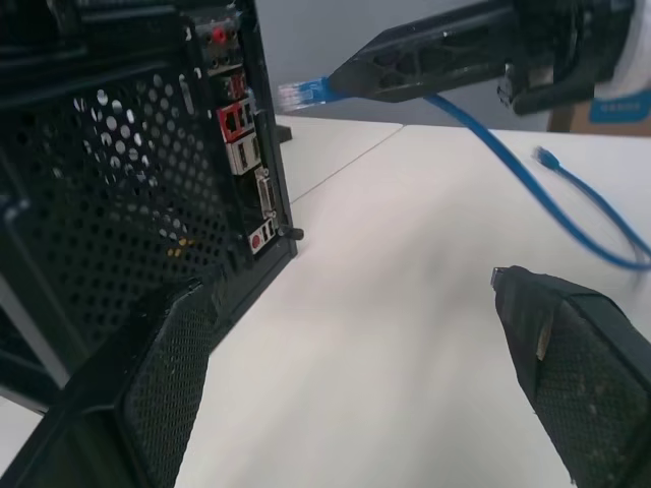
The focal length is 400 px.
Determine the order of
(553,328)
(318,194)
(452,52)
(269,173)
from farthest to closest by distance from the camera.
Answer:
(318,194) → (269,173) → (452,52) → (553,328)

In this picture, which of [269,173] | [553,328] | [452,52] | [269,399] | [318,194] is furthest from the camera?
[318,194]

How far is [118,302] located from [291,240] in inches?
6.36

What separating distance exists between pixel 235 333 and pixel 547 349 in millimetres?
221

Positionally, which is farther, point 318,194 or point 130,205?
point 318,194

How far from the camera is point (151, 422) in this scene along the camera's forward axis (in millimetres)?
63

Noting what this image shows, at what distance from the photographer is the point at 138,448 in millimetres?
59

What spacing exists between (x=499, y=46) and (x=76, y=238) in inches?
7.06

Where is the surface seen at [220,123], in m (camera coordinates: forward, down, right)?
(0.230, -0.071, -0.061)

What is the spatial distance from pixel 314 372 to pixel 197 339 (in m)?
0.156

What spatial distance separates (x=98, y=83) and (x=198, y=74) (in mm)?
61

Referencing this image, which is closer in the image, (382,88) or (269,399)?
(382,88)

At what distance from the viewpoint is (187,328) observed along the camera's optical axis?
7.9 cm

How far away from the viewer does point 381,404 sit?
206 millimetres

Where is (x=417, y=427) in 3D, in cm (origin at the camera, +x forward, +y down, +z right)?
(19.2, 8.7, 4.4)

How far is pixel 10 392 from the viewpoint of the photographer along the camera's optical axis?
0.231 m

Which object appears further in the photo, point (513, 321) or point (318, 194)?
point (318, 194)

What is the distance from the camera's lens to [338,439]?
0.193 metres

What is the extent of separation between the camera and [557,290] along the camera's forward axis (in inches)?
2.99

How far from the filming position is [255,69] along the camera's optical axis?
252 mm

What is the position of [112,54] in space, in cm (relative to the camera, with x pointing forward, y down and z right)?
(16.4, -8.0, -8.9)

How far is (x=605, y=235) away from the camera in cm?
30.4

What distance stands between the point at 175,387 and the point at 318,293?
0.223m
